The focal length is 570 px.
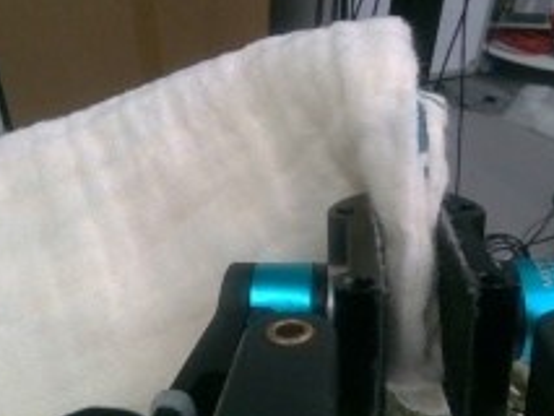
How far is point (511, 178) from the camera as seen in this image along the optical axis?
1.858m

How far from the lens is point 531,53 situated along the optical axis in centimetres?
243.8

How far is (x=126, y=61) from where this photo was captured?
5.324 ft

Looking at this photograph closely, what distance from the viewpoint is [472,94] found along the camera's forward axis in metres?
2.383

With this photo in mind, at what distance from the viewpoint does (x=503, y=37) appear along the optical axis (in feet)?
8.275

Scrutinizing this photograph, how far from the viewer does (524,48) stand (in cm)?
246.8

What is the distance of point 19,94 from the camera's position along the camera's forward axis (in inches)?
63.01

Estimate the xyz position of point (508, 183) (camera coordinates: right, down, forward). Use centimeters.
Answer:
(77.9, -8.3, 182.6)

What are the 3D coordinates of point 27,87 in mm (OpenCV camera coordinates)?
(-655, -320, 1593)

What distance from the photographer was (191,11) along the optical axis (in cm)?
162.3

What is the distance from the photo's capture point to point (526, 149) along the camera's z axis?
2.015m
